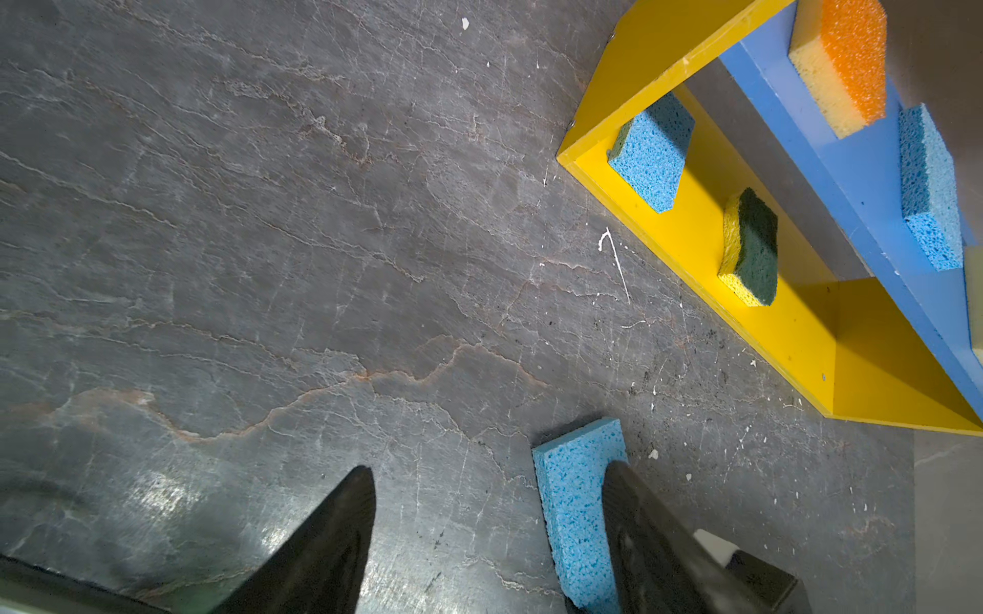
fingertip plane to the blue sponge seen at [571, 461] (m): 0.104
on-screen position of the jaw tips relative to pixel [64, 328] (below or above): below
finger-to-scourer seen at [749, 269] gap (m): 0.393
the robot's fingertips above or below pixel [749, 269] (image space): below
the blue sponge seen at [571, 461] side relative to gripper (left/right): right
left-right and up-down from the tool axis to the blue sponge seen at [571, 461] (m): right 0.060 and down 0.121
